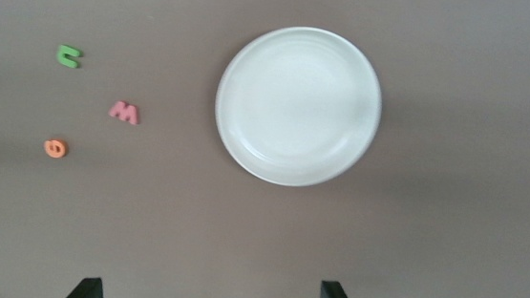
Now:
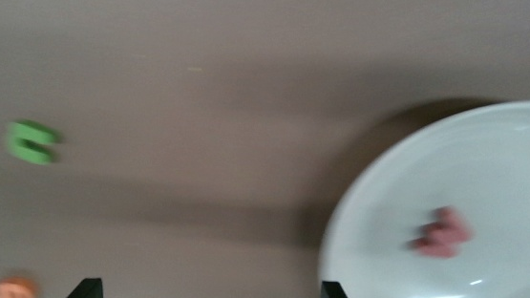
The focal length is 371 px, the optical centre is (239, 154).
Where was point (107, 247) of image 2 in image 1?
[108, 117]
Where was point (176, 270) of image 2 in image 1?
[145, 131]
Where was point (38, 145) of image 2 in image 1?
[73, 57]
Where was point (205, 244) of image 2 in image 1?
[160, 114]
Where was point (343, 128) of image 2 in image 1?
[226, 46]
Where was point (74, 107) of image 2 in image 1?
[92, 36]
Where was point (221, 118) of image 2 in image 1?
[165, 42]
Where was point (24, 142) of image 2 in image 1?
[66, 55]
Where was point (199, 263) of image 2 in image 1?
[157, 126]
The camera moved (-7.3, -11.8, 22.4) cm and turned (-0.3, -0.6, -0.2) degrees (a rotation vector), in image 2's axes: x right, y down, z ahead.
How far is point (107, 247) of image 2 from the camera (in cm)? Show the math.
Match in image 1: (108, 117)
Lens distortion: small
With the camera's turn undone = (108, 117) rotated by (0.3, 0.6, 0.2) degrees = (112, 115)
Disparity in y = 115 - 247 = -132 px
Pixels from centre = 115 - 154 = -39 px
Depth = (focal length * move down - pixels from centre * move ahead) / disparity = (371 * (-11.8) - (-39) * 22.4) / (-132) = (-4377.8 - (-873.6)) / (-132) = -3504.2 / (-132) = 26.5 cm
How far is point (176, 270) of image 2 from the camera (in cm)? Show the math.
Match in image 1: (145, 131)
Lens distortion: small
With the camera's turn undone = (145, 131) rotated by (0.3, 0.6, 0.2) degrees = (149, 129)
Disparity in y = 129 - 270 = -141 px
Pixels from centre = 129 - 154 = -25 px
Depth = (focal length * move down - pixels from centre * move ahead) / disparity = (371 * (-11.8) - (-25) * 22.4) / (-141) = (-4377.8 - (-560)) / (-141) = -3817.8 / (-141) = 27.1 cm
